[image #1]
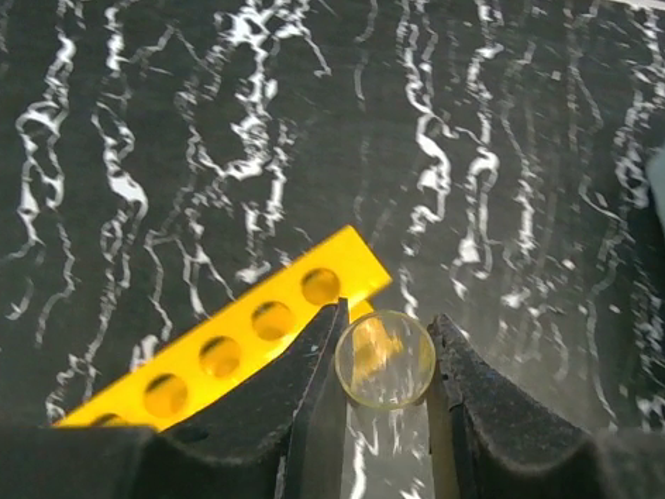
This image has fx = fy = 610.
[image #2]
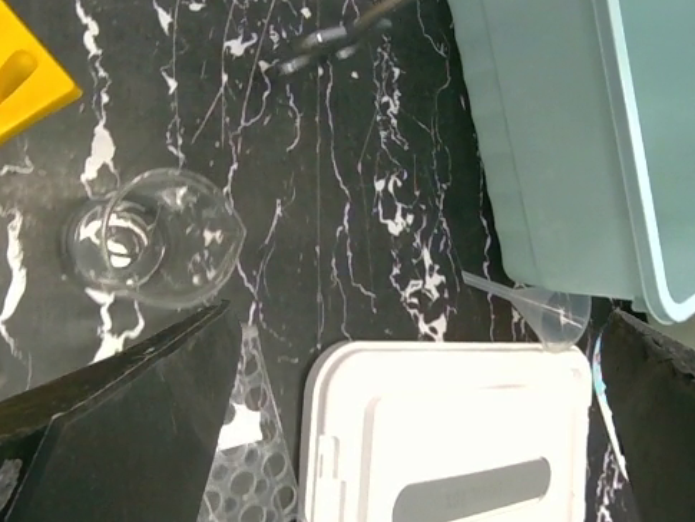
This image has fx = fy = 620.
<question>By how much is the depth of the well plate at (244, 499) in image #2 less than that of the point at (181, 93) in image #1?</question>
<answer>10.7 centimeters</answer>
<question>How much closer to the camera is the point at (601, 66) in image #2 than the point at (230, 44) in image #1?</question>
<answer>12.7 centimeters</answer>
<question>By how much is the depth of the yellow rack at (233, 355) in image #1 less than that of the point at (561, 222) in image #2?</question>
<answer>9.2 centimeters</answer>
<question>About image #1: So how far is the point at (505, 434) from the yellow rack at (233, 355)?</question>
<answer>roughly 26.1 centimeters</answer>
